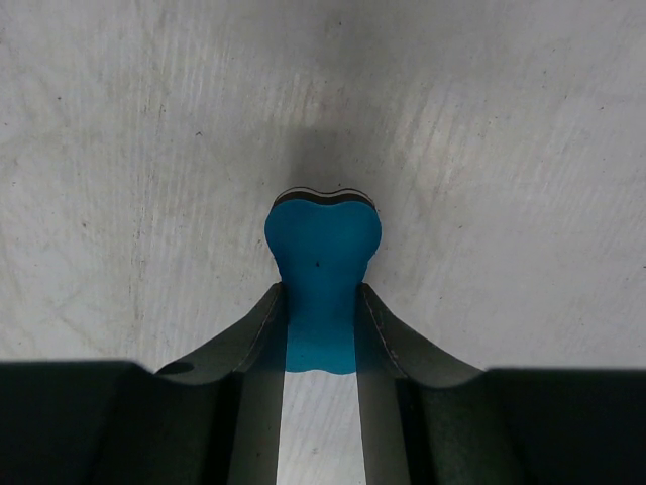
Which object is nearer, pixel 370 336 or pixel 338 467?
pixel 370 336

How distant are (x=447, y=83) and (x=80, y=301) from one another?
0.625 feet

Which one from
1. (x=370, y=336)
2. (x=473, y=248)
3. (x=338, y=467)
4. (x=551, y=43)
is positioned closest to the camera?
(x=370, y=336)

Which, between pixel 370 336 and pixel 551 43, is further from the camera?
pixel 551 43

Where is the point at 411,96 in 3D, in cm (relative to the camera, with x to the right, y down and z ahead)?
(3.3, -5.7, 14.7)

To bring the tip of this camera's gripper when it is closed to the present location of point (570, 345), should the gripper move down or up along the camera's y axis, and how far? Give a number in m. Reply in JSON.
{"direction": "down", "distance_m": 0.027}

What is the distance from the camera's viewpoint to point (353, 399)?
20.0cm

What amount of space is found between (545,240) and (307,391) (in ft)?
0.43

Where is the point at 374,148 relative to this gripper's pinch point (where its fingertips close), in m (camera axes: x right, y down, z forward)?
(0.021, -0.057, 0.005)

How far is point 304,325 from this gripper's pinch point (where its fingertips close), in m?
0.01

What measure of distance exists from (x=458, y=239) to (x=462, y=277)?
18 mm

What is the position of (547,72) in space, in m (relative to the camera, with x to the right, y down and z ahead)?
(0.081, -0.064, 0.141)

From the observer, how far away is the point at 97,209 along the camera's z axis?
0.17m

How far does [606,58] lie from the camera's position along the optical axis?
0.455 feet

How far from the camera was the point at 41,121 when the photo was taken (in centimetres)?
15.9

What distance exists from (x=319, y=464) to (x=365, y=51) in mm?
207

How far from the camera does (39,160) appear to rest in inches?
6.51

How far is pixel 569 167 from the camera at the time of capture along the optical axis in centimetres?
15.3

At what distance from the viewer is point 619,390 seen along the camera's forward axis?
1.32 inches

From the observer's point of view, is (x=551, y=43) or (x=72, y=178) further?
(x=72, y=178)

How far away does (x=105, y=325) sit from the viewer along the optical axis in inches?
7.60

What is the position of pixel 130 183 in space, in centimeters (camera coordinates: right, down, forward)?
(-8.2, -2.7, 16.6)

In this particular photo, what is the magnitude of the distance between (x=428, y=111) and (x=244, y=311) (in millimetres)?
118

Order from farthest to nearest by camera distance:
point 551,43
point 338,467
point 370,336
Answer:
1. point 338,467
2. point 551,43
3. point 370,336

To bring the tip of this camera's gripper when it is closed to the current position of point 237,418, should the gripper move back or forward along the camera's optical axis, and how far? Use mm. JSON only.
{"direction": "back", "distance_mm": 92}

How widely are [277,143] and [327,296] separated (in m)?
0.06

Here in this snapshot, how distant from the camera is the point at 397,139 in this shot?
153 mm
